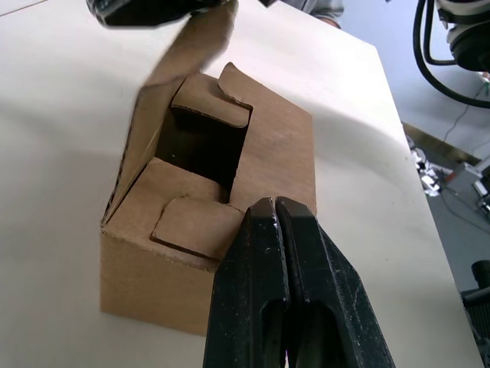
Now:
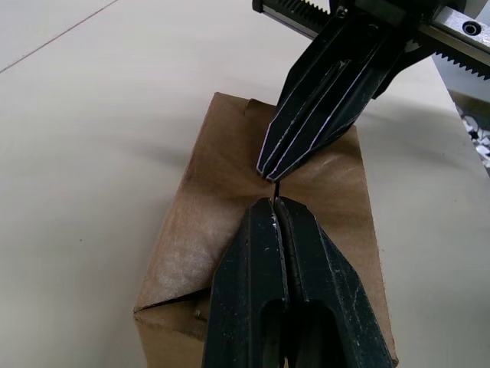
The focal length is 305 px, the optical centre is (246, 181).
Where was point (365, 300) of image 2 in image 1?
on the gripper
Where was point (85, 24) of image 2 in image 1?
out of view
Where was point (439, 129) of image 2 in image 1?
[386, 144]
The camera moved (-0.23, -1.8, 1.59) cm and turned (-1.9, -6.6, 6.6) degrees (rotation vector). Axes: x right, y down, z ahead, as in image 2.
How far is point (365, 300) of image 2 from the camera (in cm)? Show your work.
Match in image 1: it moves with the camera, so can't triangulate
Estimated depth: about 6.0 cm
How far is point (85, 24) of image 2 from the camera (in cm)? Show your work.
Match in image 1: out of view, so can't triangulate
Estimated depth: about 27.6 cm
